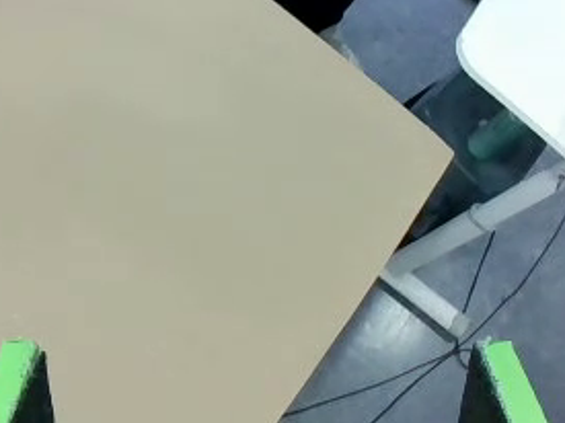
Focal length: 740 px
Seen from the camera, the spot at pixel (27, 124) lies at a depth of 0.76 m.
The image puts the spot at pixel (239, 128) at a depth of 0.84 m.
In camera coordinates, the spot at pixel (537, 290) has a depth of 1.98 m.
